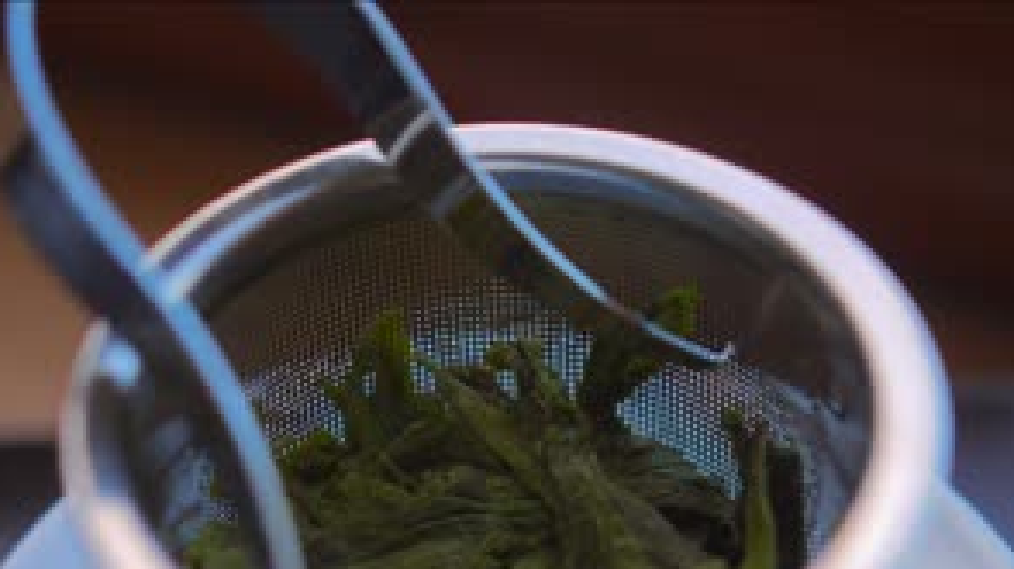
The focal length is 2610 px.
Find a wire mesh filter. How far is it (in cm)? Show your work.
Location: (463, 315)
Endpoints: (132, 398), (850, 336)
Size in pixels = √((850 - 132)² + (398 - 336)²) = 721 px
True size ≈ 5.8 cm
Depth = focal length × true size / size in pixels = 2610 × 5.8 / 721 = 21.0 cm
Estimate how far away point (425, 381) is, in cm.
22.3
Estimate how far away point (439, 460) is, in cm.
21.6
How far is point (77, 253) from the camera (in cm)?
17.8
